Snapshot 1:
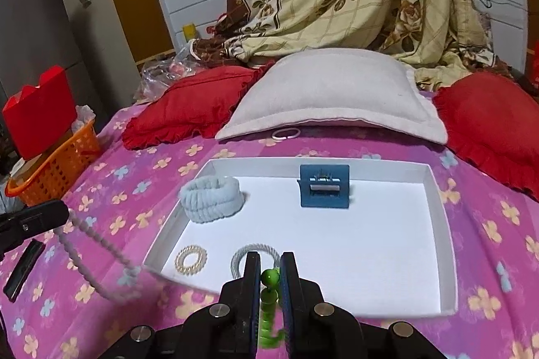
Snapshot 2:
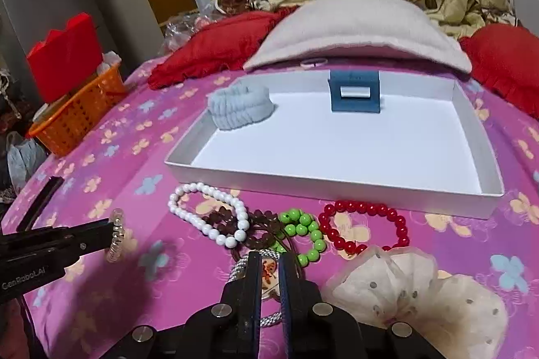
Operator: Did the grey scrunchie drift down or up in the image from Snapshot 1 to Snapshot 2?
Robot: up
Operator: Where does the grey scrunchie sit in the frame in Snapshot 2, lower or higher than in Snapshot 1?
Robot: higher
